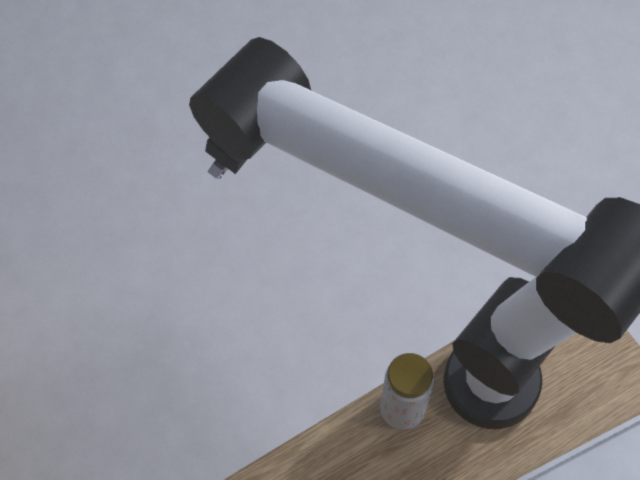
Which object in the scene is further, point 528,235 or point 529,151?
point 529,151

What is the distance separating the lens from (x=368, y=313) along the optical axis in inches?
102.92

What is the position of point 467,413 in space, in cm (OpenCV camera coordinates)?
(21.2, 25.0, 167.5)

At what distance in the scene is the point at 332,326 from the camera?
102.35 inches

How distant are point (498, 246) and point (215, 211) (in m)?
1.504

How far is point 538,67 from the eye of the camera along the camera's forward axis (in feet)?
9.557

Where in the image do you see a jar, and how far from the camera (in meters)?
(406, 391), 1.564 meters

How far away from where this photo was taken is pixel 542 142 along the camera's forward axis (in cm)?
281.6

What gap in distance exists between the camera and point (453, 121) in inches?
111.85

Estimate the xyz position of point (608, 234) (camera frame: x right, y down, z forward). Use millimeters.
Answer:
(303, -6, 1224)

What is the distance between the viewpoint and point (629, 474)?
166.6cm

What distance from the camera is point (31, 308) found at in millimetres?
2614

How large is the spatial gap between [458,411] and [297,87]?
1.810 feet

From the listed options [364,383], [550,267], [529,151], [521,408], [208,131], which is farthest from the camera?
[529,151]

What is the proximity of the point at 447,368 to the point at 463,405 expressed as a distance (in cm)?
6.0

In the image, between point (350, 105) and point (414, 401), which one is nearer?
point (414, 401)

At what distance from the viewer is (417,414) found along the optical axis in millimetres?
1639

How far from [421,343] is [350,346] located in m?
0.158
